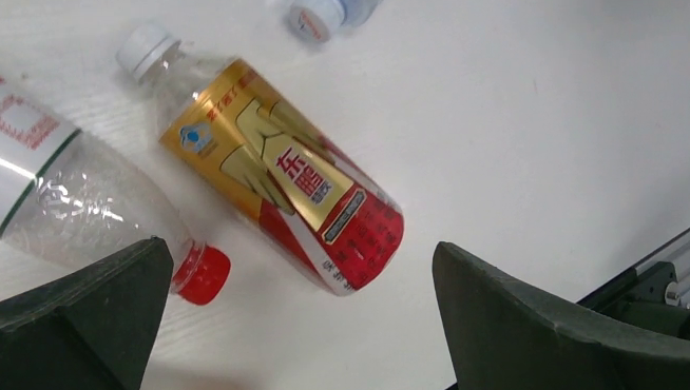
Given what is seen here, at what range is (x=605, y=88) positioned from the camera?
0.480 meters

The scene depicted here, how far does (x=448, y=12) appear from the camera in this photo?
37.6 centimetres

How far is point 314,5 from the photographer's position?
27.2 centimetres

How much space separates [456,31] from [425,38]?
0.110ft

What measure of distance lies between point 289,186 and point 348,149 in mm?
103

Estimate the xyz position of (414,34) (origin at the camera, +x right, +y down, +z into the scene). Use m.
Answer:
(0.053, -0.125, 0.359)

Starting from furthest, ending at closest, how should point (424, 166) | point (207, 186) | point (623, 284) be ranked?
point (623, 284), point (424, 166), point (207, 186)

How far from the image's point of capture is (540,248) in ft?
1.424

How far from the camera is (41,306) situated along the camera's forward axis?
84mm

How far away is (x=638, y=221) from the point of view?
0.511 m

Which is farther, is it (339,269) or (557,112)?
(557,112)

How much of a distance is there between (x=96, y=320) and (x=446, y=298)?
0.093m

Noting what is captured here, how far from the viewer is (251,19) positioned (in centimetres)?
29.4

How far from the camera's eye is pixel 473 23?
1.278 feet

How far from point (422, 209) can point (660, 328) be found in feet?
0.897

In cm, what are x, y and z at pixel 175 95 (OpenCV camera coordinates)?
(-8.6, -5.1, 22.7)

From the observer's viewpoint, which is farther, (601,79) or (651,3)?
(651,3)

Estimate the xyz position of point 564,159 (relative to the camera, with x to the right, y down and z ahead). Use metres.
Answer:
(0.209, -0.034, 0.450)

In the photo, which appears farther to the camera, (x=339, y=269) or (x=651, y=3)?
(x=651, y=3)

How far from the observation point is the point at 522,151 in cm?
42.1

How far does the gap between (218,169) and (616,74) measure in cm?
44.4

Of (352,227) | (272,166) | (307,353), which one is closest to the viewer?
(272,166)

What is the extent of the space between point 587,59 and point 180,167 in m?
0.406
